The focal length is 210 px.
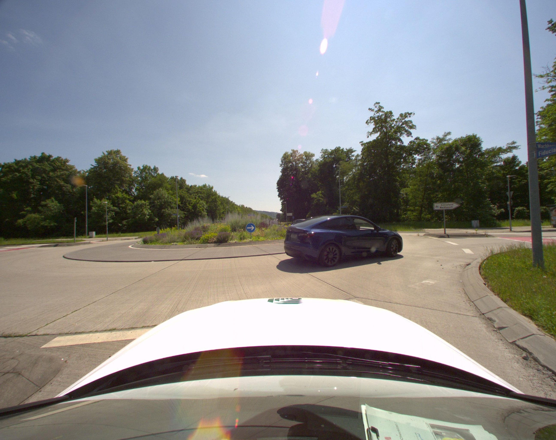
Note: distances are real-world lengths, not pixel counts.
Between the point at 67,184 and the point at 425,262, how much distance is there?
6273cm

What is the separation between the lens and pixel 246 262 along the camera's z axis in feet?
24.0

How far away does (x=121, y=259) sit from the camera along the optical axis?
8455 mm

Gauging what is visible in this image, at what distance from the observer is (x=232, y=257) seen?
321 inches

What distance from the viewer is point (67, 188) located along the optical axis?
139 feet

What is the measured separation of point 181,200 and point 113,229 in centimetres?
1875

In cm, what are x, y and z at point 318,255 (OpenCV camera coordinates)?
(112, 111, 632)

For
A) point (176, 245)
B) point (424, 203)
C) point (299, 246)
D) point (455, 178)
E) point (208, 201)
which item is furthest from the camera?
point (208, 201)

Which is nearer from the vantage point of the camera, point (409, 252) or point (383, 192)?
point (409, 252)

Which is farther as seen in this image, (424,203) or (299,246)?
(424,203)

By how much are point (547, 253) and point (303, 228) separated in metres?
6.47

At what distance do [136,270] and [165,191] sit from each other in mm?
47911

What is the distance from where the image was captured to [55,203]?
125 feet

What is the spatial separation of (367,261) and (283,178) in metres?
56.2

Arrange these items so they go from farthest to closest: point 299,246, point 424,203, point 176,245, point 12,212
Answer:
point 12,212 > point 424,203 > point 176,245 > point 299,246

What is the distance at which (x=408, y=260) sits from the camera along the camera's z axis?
692 centimetres

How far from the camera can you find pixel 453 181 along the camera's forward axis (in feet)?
90.8

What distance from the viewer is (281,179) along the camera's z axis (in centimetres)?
6138

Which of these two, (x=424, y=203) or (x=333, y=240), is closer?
(x=333, y=240)

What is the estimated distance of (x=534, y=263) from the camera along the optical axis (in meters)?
5.28

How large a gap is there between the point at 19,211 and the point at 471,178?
244 feet

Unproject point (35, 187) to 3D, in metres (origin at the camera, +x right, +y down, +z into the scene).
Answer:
(-46.63, -5.80, 39.40)

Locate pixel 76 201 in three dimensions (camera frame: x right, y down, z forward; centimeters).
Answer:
(-4011, -329, 4071)
